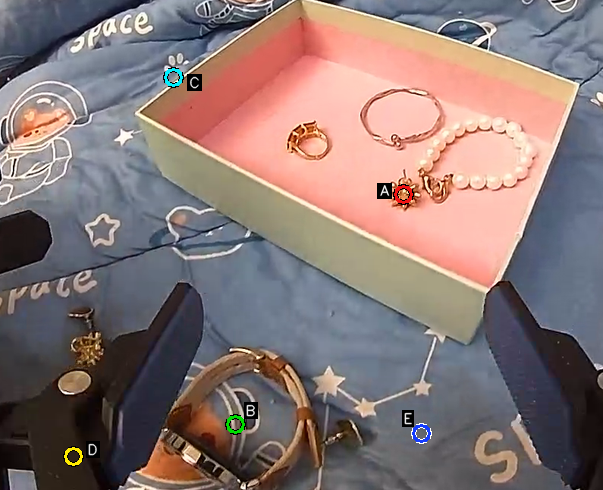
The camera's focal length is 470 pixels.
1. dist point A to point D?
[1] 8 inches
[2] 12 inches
1
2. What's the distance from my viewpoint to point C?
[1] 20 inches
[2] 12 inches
2
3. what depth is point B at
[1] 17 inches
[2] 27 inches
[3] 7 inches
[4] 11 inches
3
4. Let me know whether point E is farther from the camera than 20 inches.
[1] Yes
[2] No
2
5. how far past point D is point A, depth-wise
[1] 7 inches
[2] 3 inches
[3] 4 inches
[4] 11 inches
1
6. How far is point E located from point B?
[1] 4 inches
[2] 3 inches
2
